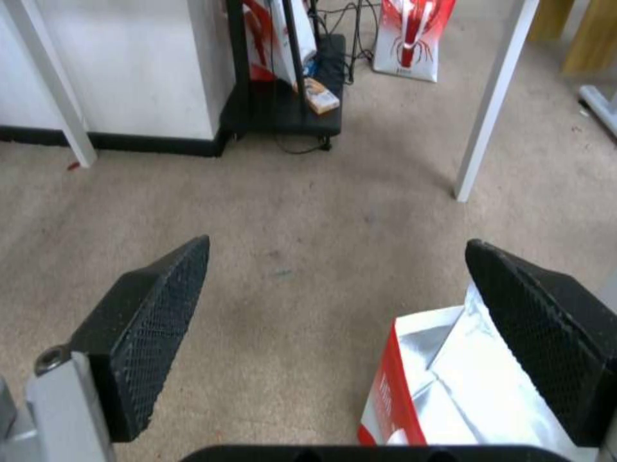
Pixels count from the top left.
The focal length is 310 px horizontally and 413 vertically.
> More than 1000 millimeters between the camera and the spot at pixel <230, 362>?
nope
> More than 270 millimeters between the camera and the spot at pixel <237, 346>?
yep
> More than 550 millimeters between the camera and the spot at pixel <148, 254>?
yep
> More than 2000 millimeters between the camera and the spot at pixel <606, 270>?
nope
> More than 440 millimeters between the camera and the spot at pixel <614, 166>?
yep
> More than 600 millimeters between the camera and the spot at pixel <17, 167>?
yep
